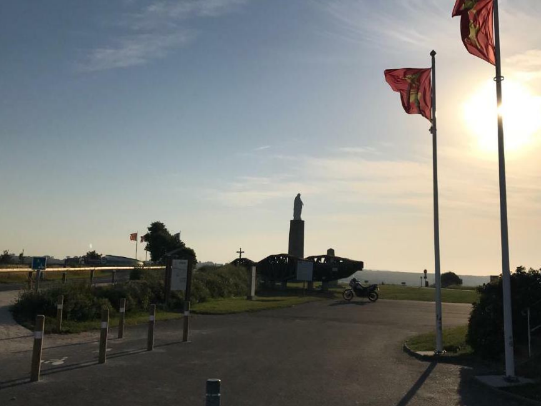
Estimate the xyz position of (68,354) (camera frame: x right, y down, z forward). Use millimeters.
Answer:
(-4990, 3737, 14127)

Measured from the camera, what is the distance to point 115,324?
2096 centimetres

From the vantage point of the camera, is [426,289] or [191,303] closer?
[191,303]

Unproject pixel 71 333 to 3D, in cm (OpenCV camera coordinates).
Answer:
(-631, 414, 1811)

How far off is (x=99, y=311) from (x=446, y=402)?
50.8 ft

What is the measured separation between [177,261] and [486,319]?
13381 mm

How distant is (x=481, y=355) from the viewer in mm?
14217

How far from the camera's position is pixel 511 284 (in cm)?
1477

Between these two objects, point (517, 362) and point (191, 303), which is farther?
point (191, 303)

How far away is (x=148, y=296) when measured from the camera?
85.8ft

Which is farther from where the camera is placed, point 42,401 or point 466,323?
point 466,323

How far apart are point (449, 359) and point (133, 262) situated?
6952 centimetres

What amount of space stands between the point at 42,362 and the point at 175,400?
4.74 m

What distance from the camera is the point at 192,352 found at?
14911 mm

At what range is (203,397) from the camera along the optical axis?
9.78 meters

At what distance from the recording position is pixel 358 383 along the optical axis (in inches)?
448

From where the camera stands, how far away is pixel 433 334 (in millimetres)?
18715

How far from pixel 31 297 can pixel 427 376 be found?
1415 cm

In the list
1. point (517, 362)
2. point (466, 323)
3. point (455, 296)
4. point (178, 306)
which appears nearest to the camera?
point (517, 362)

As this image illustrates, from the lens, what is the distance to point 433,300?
38237 millimetres

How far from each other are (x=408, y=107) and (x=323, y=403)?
31.9 ft

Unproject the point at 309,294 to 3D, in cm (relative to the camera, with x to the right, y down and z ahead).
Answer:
(293, 679, 4099)

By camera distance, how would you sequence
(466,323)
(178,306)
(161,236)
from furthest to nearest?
(161,236), (178,306), (466,323)
